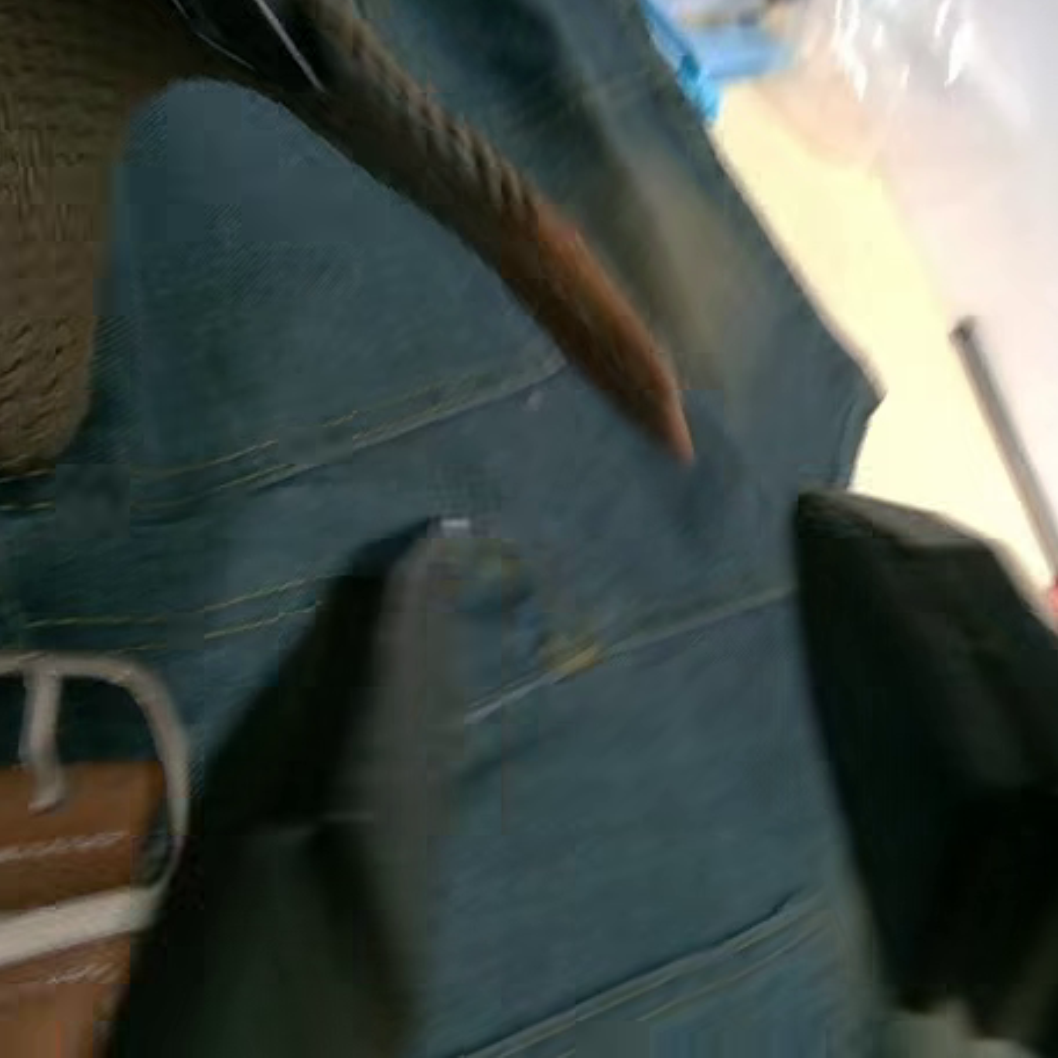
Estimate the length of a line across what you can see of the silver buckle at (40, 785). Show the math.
True span ≈ 4.7 cm
Endpoints: (28, 652), (56, 950)
Span in the image = √((56 - 28)² + (950 - 652)²) = 299 px
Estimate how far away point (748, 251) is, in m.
0.417
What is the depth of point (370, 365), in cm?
22.9
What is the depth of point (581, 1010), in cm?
20.2
